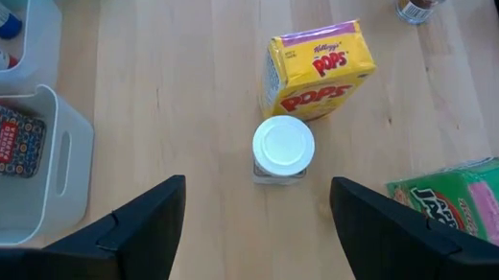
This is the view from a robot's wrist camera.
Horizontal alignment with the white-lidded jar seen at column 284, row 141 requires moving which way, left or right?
Right

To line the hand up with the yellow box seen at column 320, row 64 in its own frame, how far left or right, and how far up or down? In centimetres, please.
Right: 5.4 centimetres / up: 2.8 centimetres

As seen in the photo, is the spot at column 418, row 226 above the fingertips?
No

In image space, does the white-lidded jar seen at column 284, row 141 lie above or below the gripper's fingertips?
Above

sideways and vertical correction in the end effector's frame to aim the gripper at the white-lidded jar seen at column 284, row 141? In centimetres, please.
Right: 3.0 centimetres / down: 2.5 centimetres

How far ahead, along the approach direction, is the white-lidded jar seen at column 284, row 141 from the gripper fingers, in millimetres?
113 millimetres

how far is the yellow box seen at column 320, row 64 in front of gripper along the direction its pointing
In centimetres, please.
12.6 centimetres

